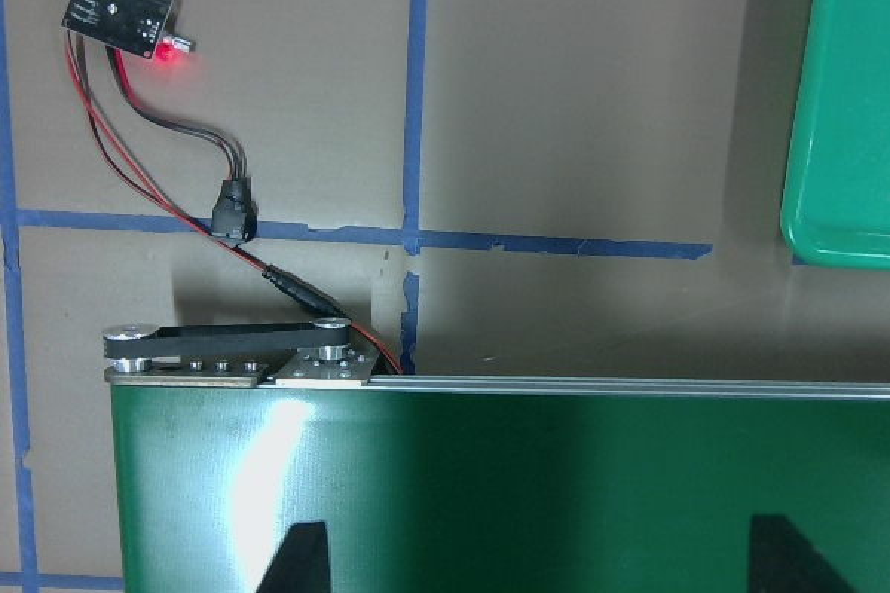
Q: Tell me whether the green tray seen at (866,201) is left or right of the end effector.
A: right
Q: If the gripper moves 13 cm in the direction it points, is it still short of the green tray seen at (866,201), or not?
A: yes
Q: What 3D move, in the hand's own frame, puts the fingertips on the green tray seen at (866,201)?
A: right 22.4 cm, up 8.0 cm and forward 27.5 cm
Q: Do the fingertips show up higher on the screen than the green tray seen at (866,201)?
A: no
